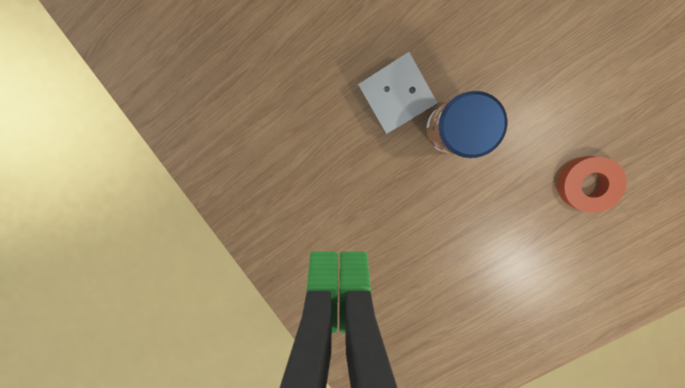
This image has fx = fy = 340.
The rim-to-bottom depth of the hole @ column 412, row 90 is 0.013 metres.
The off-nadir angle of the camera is 12°.
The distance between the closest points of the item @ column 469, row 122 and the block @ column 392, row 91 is 0.005 metres.
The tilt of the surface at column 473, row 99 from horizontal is 0°.
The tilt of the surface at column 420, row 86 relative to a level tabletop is 1°.
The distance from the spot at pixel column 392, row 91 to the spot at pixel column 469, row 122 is 0.113 metres.
